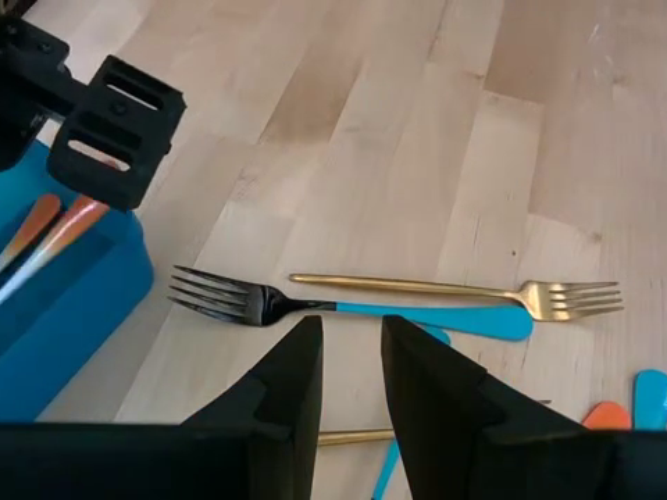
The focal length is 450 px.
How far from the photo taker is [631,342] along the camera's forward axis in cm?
26.2

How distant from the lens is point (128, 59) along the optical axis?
0.346 metres

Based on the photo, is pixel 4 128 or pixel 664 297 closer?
pixel 4 128

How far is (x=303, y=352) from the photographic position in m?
0.082

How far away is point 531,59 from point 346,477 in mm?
335

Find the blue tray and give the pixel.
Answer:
[27,320]

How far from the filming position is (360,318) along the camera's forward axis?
10.22 inches

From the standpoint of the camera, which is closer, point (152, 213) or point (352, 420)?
point (352, 420)

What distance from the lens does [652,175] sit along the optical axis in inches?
12.50

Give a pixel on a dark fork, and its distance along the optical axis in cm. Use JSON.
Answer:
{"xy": [224, 295], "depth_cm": 25.8}

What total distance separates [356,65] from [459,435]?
1.099ft

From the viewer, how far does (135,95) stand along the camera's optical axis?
16.5 centimetres

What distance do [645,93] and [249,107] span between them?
0.981ft

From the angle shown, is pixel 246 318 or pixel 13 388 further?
pixel 246 318

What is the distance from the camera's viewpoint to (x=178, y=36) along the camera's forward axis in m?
0.360

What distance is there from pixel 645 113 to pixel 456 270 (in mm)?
204

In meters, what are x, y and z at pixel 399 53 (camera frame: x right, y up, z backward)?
(0.052, 0.156, -0.361)

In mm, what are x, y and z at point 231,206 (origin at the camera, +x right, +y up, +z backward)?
(-67, 28, -290)

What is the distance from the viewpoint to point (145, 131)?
158 millimetres
